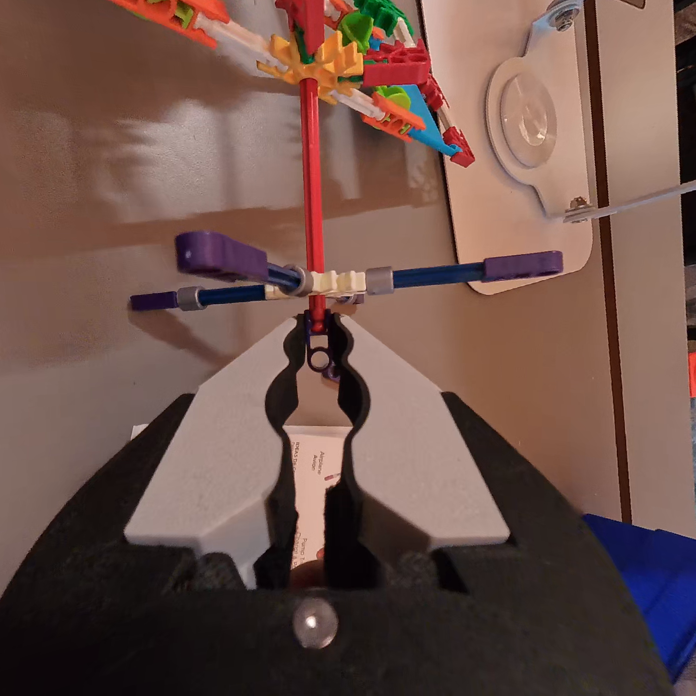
whether the spot at (651, 247) is farther from the viewer than the spot at (80, 336)
Return a boolean.
Answer: true
